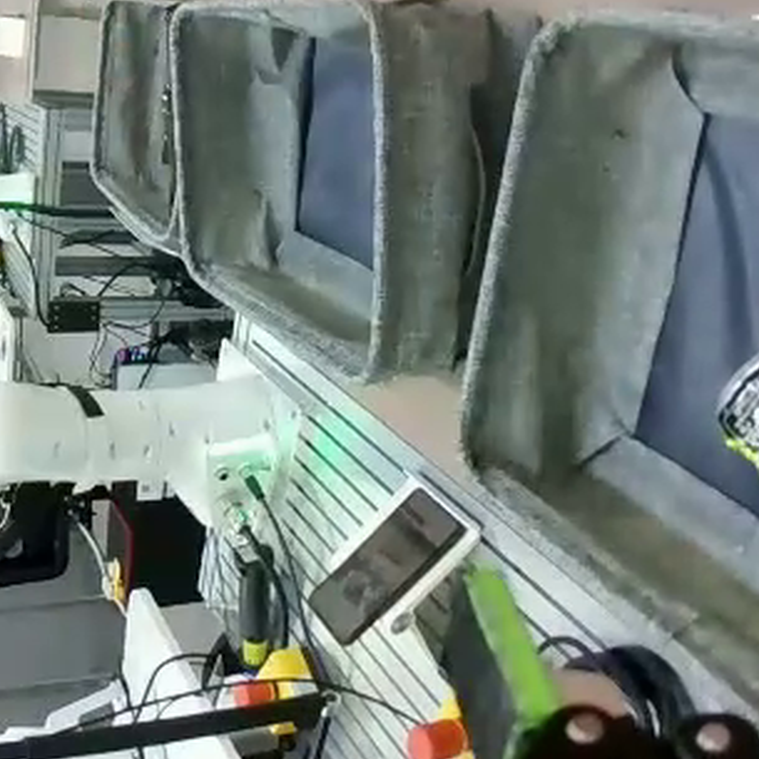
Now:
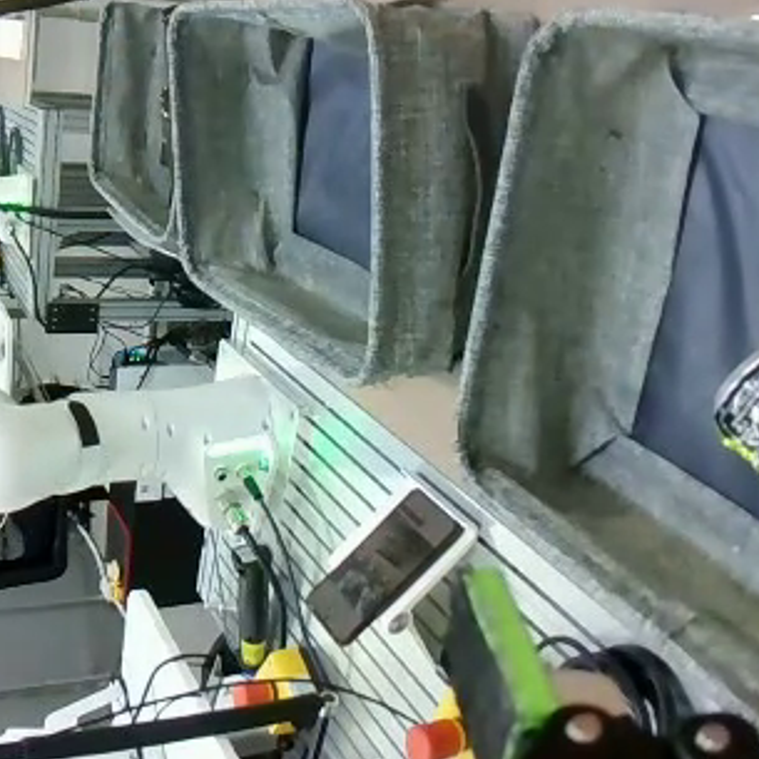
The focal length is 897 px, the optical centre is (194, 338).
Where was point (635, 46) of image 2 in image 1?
[639, 44]
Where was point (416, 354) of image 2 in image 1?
[419, 353]
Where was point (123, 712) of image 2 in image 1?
[124, 712]
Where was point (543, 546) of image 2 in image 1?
[546, 546]
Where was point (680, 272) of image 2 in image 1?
[684, 272]
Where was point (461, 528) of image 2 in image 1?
[464, 528]
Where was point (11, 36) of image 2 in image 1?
[12, 34]
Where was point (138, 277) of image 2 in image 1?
[139, 276]
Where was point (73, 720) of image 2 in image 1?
[74, 719]
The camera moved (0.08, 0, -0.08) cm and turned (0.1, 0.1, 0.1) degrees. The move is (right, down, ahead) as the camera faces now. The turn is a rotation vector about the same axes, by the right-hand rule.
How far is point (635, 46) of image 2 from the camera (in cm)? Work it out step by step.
In image 1: (639, 44)
Lens distortion: too large to triangulate
Estimated depth ≈ 34.9 cm
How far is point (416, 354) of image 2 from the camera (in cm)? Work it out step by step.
In image 1: (419, 353)
Lens distortion: small
With the camera's turn undone = (419, 353) rotated by (-0.1, -0.1, -0.1) degrees = (417, 354)
Shift in x = 417 - 416 = 1 px, too small to triangulate
Estimated depth ≈ 50.2 cm
